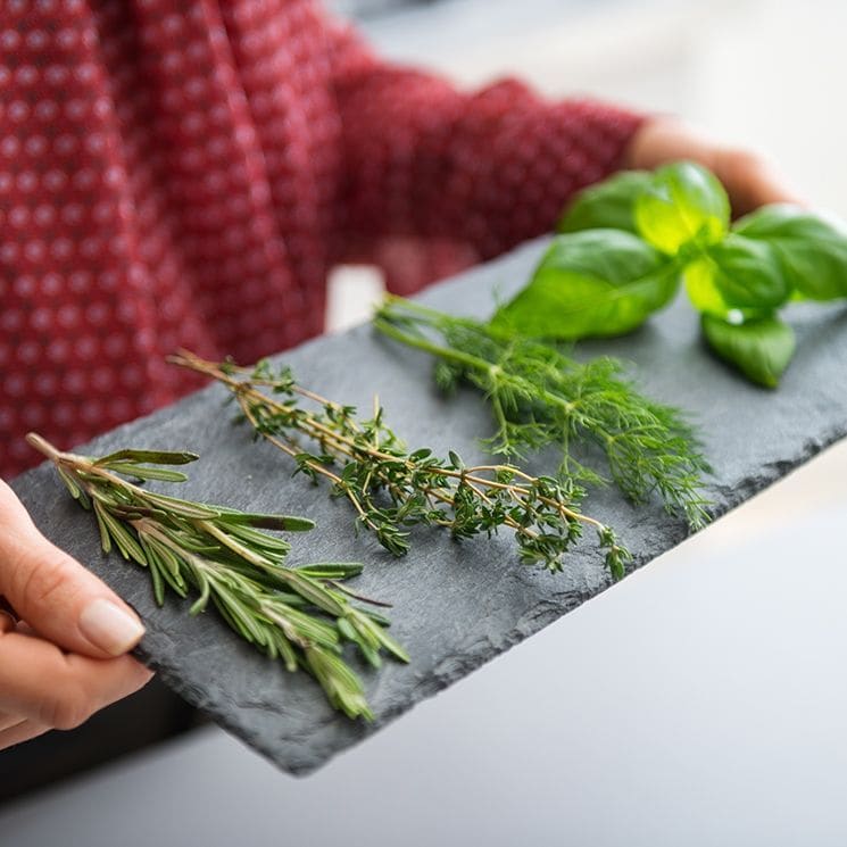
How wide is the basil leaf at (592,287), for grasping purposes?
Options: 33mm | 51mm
33mm
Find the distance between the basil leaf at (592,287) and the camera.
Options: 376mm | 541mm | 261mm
541mm
